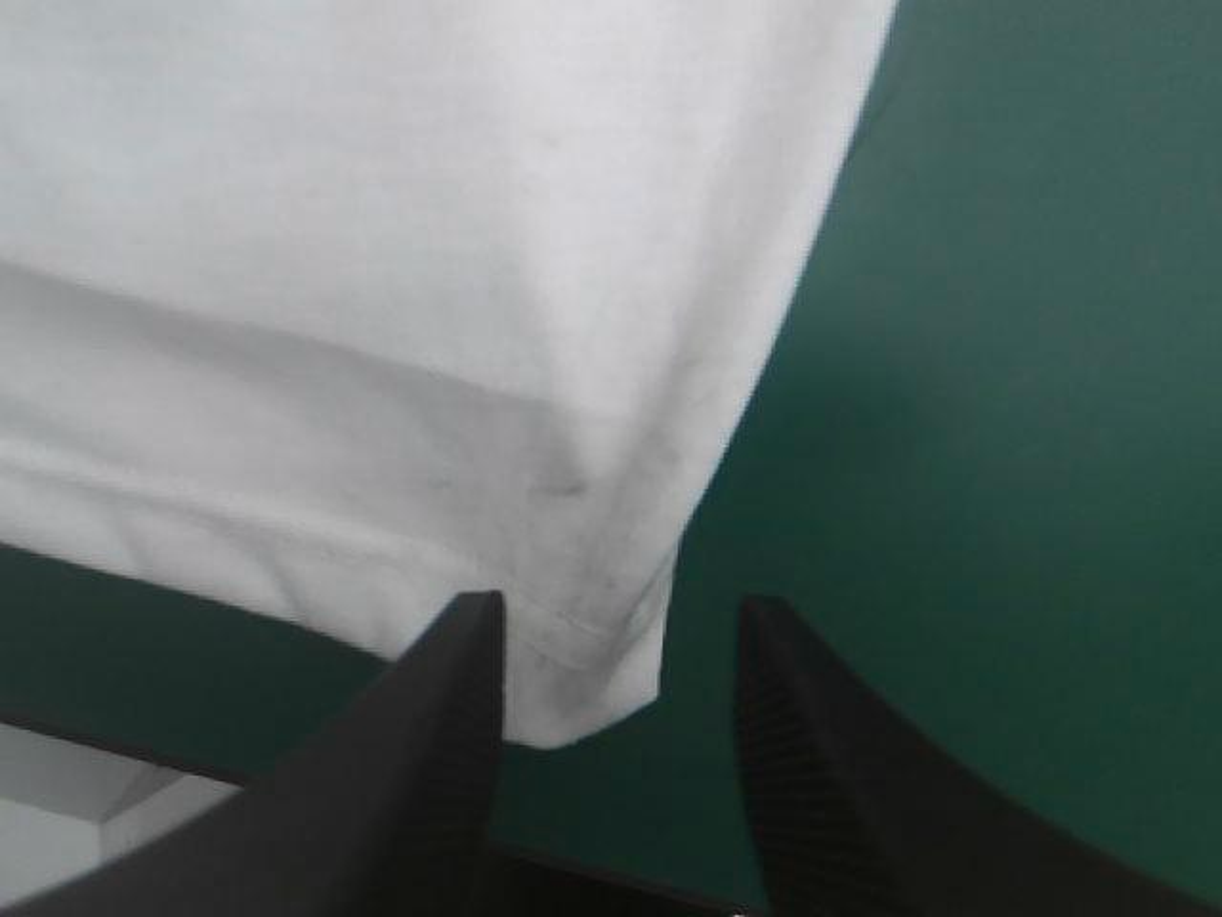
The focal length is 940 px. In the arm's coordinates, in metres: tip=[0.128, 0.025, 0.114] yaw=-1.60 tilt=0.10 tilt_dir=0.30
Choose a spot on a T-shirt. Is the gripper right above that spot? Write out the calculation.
T-shirt: at (422, 289)
Spot straight below the gripper: (624, 550)
Gap right in the picture ≈ -0.032 m
Gap up in the picture ≈ 0.042 m
Picture right, in the arm's axes = (cos(yaw), sin(yaw)) = (cos(-1.60), sin(-1.60)) = (-0.029, -1.000)
Picture up, in the arm's axes = (-sin(yaw), cos(yaw)) = (1.000, -0.029)
Move = gap right × picture right + gap up × picture up = -0.032 × (-0.029, -1.000) + 0.042 × (1.000, -0.029) = (0.043, 0.031) m
New position = tip + move = (0.128, 0.025) + (0.043, 0.031) = (0.171, 0.056) m
Length of the move = √(0.043² + 0.031²) = 0.053 m
Lined up (within 0.02 m)? 0.053 ≥ 0.02, so no
